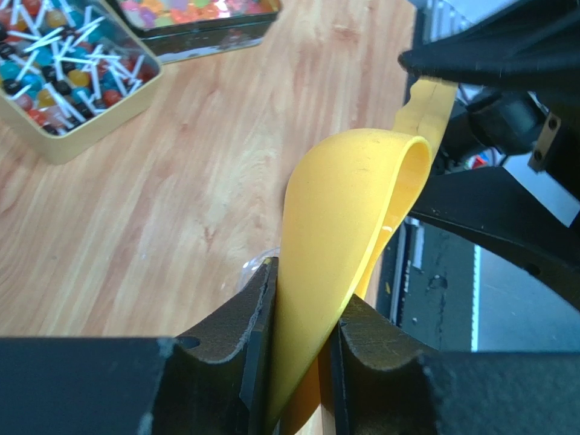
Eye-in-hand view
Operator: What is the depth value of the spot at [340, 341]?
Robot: 8.0 centimetres
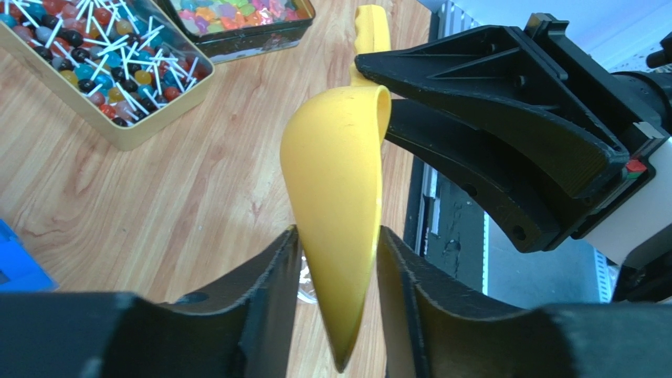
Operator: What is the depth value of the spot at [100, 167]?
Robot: 31.0 centimetres
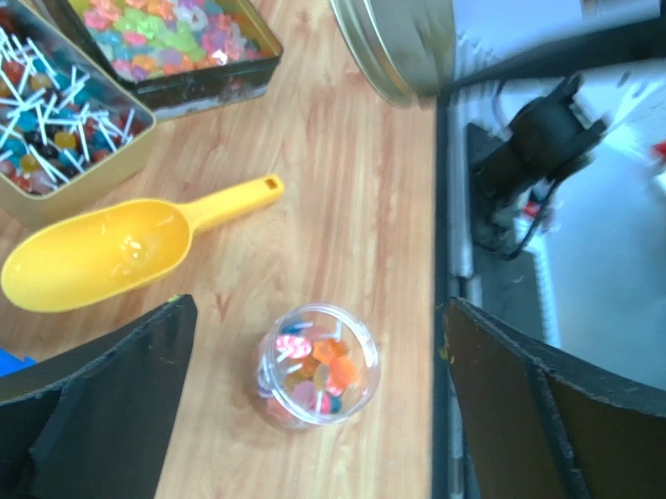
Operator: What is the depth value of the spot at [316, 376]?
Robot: 32.2 centimetres
